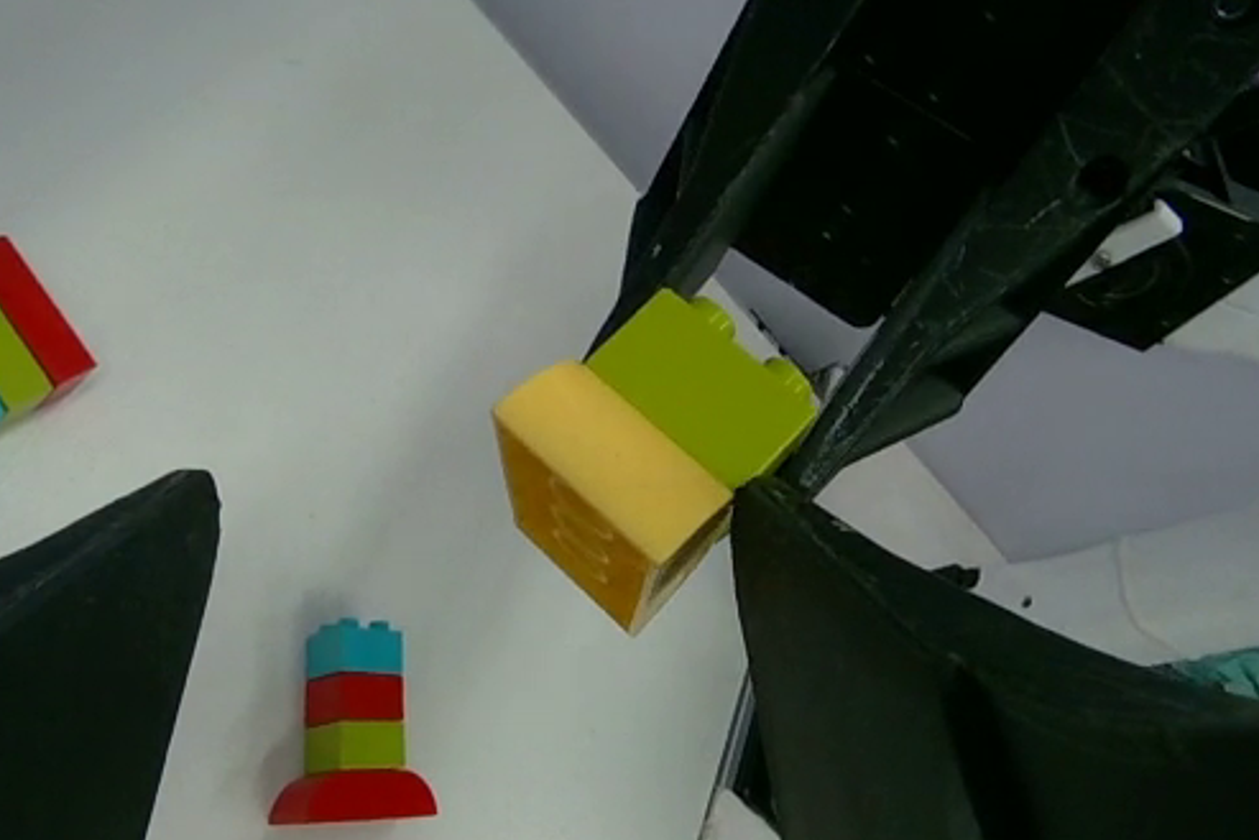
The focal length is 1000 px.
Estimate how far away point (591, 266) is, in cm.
67.3
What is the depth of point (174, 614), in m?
0.13
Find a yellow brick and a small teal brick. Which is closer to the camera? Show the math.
Yellow brick: at (624, 511), depth ≈ 14.3 cm
Small teal brick: at (340, 647), depth ≈ 42.5 cm
Comparison: 14.3 < 42.5
Closer: yellow brick
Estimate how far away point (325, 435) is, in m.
0.49
